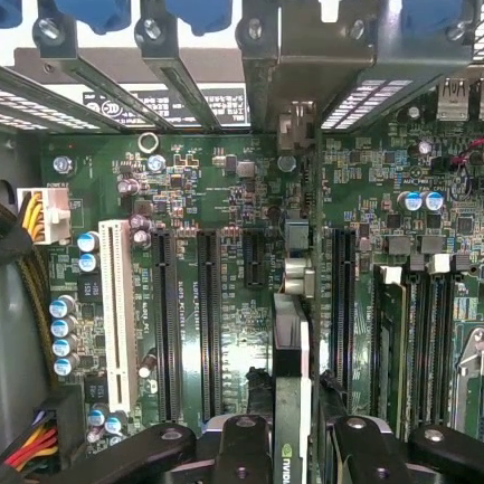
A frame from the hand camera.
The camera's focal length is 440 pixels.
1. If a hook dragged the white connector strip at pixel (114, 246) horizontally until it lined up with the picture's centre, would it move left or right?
Right
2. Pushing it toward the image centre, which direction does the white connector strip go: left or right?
Right
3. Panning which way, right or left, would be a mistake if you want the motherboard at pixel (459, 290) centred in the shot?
Left
